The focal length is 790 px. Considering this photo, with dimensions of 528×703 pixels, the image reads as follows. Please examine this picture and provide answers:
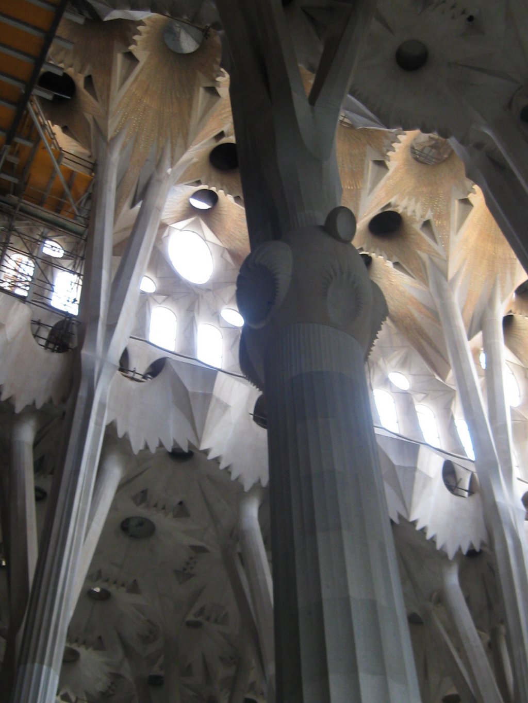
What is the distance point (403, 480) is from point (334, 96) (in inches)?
308

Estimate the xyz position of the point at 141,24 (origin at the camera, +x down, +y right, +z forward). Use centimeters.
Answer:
(-570, -214, 1368)

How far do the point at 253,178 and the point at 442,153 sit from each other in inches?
390

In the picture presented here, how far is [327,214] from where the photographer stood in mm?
5891

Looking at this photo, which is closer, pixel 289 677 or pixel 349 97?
pixel 289 677

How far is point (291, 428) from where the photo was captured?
476 cm

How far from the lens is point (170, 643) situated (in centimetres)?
1523

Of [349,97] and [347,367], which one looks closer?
[347,367]

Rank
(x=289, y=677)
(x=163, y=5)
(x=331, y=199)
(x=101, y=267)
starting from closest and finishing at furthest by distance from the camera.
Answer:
(x=289, y=677)
(x=331, y=199)
(x=163, y=5)
(x=101, y=267)

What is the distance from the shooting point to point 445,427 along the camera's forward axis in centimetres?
1717

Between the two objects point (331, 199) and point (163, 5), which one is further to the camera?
point (163, 5)

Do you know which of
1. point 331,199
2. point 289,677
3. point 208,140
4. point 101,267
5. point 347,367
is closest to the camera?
point 289,677

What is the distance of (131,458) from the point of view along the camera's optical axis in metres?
12.3

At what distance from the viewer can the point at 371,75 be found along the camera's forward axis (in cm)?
891

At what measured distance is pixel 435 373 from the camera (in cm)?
1784

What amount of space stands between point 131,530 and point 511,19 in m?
10.2

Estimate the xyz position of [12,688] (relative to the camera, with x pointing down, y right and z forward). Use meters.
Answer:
(3.65, -2.73, 8.51)

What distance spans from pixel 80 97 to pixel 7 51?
3.65m

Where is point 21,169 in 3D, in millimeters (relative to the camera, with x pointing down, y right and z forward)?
(-3458, -4586, 14898)

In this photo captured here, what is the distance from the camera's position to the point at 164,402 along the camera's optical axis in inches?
482

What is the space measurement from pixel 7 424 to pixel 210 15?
6.41m

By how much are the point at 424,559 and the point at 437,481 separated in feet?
4.84

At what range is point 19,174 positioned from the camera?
14.8 meters
